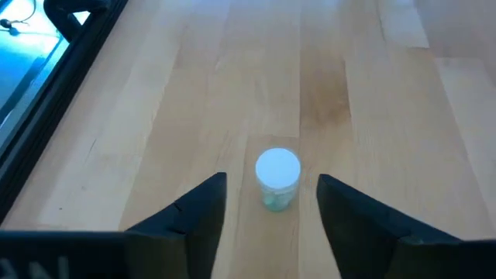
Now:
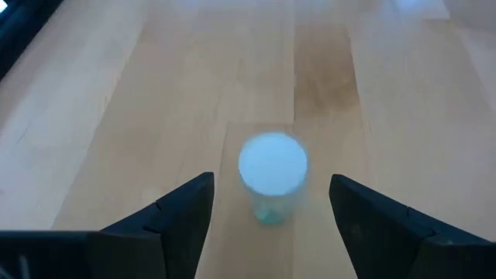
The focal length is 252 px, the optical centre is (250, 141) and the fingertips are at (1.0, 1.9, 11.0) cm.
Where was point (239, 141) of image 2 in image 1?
[257, 151]
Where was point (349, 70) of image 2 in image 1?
[343, 92]
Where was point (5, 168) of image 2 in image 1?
[82, 171]
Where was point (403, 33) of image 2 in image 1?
[389, 59]
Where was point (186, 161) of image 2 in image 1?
[217, 167]
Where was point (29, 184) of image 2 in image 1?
[101, 184]
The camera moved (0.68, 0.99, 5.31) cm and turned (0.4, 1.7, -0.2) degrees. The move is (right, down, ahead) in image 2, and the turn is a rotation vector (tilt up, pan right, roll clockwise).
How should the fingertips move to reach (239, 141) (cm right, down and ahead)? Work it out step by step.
Match in image 1: (257, 151)
Lens distortion: small, but the shift is too small to rely on once the turn is undone
Depth by eye: about 17.2 cm
Right of the camera = (x - centre x) * depth / focal length = (239 - 250) * 17.2 / 252 = -0.8 cm
Down from the camera = (y - centre y) * depth / focal length = (141 - 141) * 17.2 / 252 = 0.0 cm
Offset = (right, down, depth) - fingertips = (-0.8, 0.0, 17.2) - (1.0, 1.9, 11.0) = (-1.8, -1.9, 6.2) cm
Between the fingers? no
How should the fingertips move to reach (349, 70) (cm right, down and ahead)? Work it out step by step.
Match in image 1: (343, 92)
Lens distortion: small
Without the rotation = (343, 92) rotated by (-0.4, -1.7, 0.2) degrees = (335, 95)
Parallax in y = 95 - 70 = 25 px
Pixels from centre = 95 - 141 = -46 px
Depth = (focal length * move down - pixels from centre * move ahead) / parallax = (252 * 0.99 - (-46) * 5.31) / 25 = (249.48 - (-244.26)) / 25 = 493.74 / 25 = 19.7 cm
Right of the camera = (x - centre x) * depth / focal length = (349 - 250) * 19.7 / 252 = 7.7 cm
Down from the camera = (y - centre y) * depth / focal length = (70 - 141) * 19.7 / 252 = -5.6 cm
Offset = (right, down, depth) - fingertips = (7.7, -5.6, 19.7) - (1.0, 1.9, 11.0) = (6.7, -7.5, 8.7) cm
Between the fingers? no
